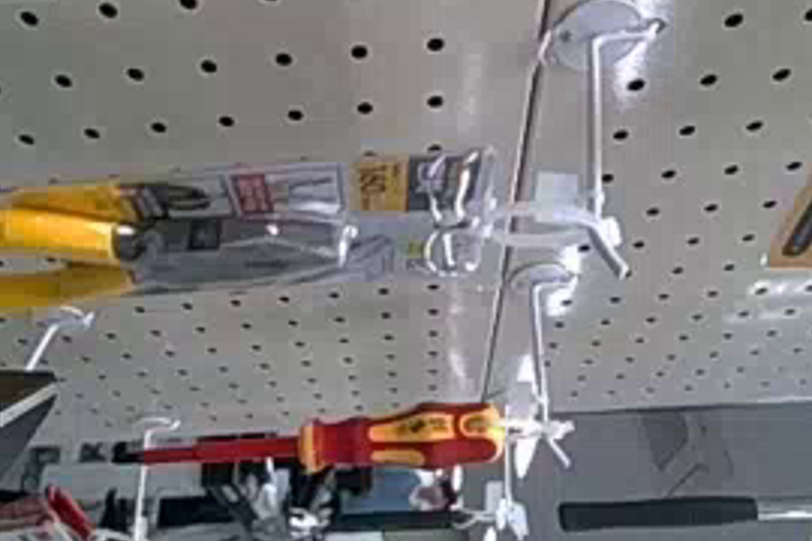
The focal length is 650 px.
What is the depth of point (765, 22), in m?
0.245
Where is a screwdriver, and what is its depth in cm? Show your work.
Pixel: (443, 434)
Endpoints: (319, 421), (320, 469)
Size in the image = sqrt((320 - 319)^2 + (469 - 421)^2) = 48 px
Real size ≈ 2.4 cm
Depth = focal length * real size / size in the image = 650 * 2.4 / 48 = 32.5 cm
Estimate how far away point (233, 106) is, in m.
0.271
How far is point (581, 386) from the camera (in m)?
0.512
